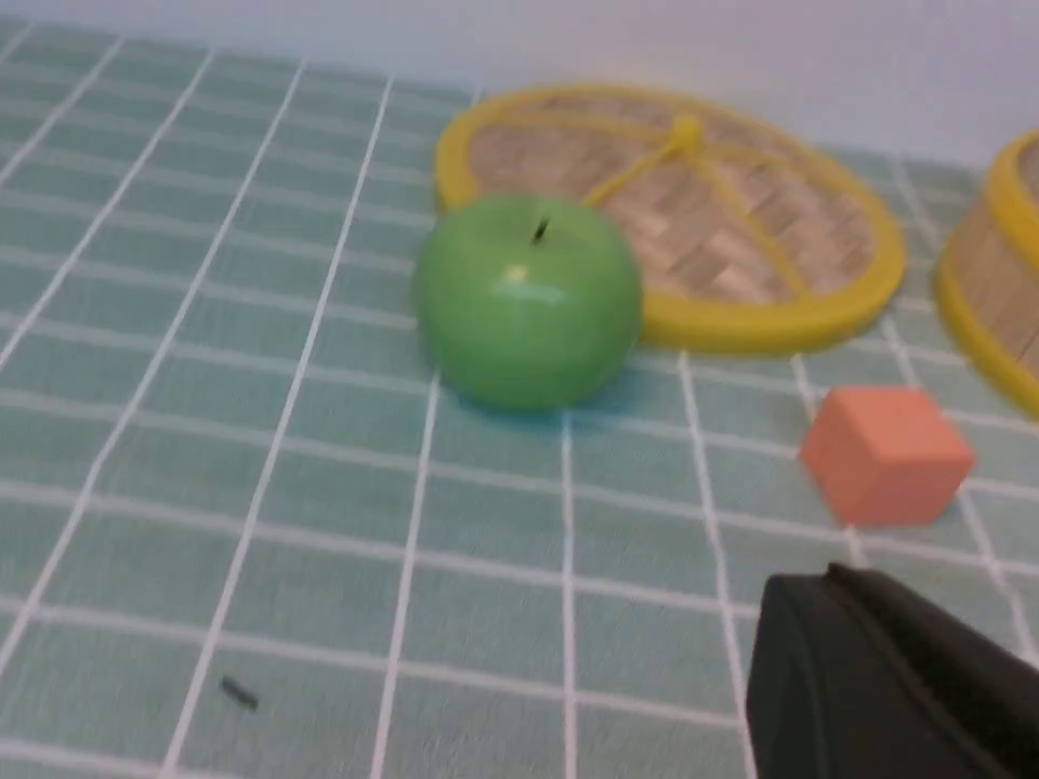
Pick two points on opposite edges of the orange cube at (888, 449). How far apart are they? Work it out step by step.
Physical size ~ 4.7 cm
Edge pixels: (888, 386), (888, 526)
Apparent size = 526 - 386 = 140 px
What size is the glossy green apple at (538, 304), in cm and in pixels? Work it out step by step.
Physical size ~ 7.4 cm
Edge pixels: (413, 304), (642, 304)
Apparent size = 642 - 413 = 229 px
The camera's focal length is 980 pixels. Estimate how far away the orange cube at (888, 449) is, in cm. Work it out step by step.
Depth = focal length * physical size / apparent size = 980 * 4.7 / 140 = 32.9 cm
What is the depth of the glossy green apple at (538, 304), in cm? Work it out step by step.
Depth = focal length * physical size / apparent size = 980 * 7.4 / 229 = 31.7 cm
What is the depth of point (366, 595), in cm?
27.3
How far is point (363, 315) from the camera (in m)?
0.370
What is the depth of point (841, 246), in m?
0.430
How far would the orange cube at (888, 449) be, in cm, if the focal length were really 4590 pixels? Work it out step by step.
Depth = focal length * physical size / apparent size = 4590 * 4.7 / 140 = 154.1 cm
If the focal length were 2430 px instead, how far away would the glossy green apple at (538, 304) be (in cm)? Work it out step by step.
Depth = focal length * physical size / apparent size = 2430 * 7.4 / 229 = 78.5 cm
